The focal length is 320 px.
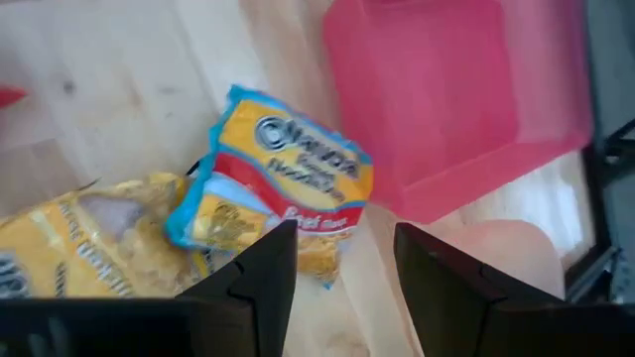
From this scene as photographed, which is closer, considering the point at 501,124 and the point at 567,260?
the point at 501,124

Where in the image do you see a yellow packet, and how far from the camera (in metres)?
[89, 238], 0.172 metres

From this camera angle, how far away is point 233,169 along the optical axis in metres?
0.193

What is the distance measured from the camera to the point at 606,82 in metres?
0.427

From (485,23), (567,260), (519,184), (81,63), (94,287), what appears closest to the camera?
(94,287)

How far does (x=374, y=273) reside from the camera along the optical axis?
0.989 feet

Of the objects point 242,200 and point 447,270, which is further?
point 242,200

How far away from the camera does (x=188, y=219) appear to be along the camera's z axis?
18.8 cm

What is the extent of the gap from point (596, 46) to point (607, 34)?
0.030 metres

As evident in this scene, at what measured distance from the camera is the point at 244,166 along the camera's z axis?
0.639 feet

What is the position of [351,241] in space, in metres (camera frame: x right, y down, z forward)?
(0.030, 0.053, 0.288)

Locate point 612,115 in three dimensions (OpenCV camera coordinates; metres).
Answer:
(0.403, -0.090, 0.438)

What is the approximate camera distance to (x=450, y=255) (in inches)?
3.10

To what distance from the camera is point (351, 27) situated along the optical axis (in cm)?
22.0

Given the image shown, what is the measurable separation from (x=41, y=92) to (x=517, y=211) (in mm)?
461

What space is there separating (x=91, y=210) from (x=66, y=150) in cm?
4.8

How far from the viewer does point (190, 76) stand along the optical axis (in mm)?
222

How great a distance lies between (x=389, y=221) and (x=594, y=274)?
362 millimetres
